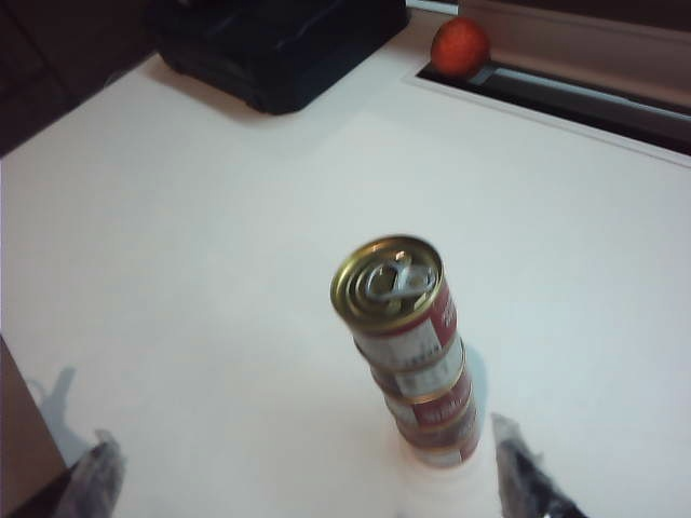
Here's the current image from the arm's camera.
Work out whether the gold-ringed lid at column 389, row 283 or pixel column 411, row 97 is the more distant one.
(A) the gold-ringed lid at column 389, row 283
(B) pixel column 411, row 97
(B) pixel column 411, row 97
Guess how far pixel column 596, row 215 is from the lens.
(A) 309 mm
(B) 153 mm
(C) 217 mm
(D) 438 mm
(D) 438 mm
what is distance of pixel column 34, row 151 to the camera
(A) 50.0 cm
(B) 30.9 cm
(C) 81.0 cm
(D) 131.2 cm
(C) 81.0 cm
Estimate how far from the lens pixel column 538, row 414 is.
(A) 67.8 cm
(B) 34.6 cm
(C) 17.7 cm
(B) 34.6 cm
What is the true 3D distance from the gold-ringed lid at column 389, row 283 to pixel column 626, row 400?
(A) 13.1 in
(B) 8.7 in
(B) 8.7 in
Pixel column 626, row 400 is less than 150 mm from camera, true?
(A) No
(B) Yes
(A) No
